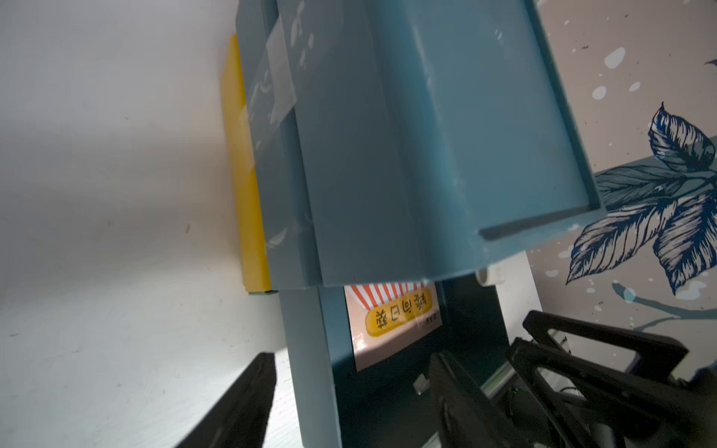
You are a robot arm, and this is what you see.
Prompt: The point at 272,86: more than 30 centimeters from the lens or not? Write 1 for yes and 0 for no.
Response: 0

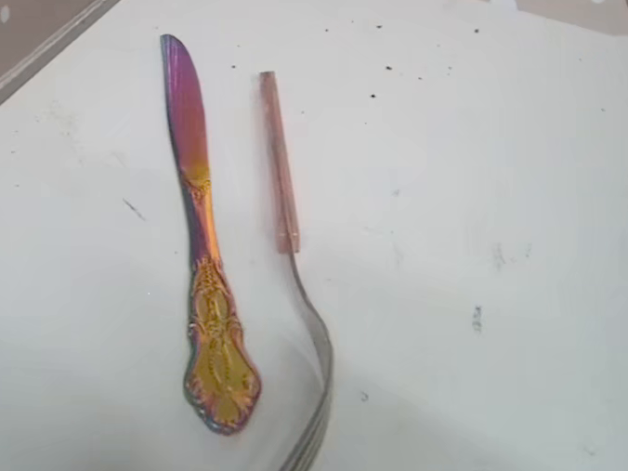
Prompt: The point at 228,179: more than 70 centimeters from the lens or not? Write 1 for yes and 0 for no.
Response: 0

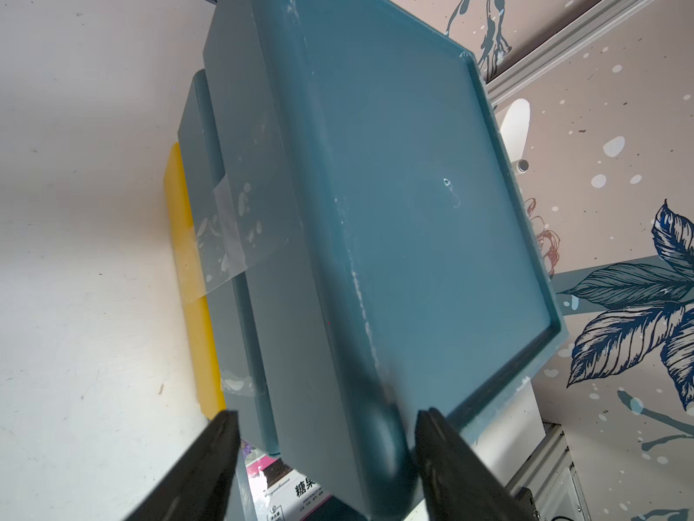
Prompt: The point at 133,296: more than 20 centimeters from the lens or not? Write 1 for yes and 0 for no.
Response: 1

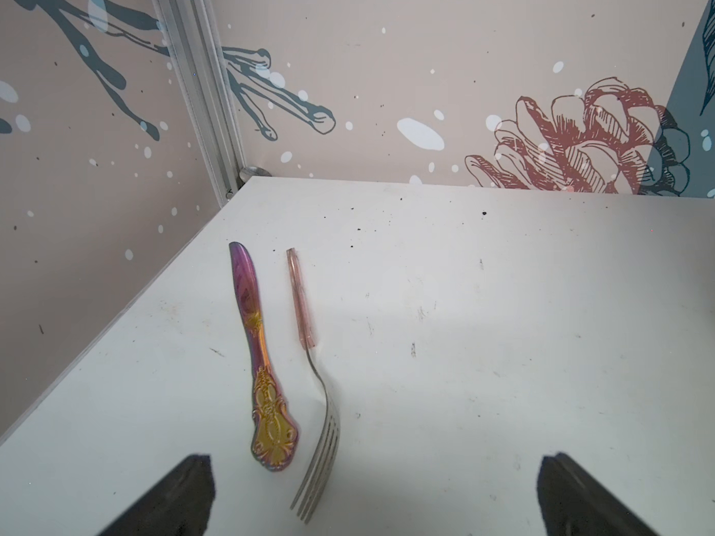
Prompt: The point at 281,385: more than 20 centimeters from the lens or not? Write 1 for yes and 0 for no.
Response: 1

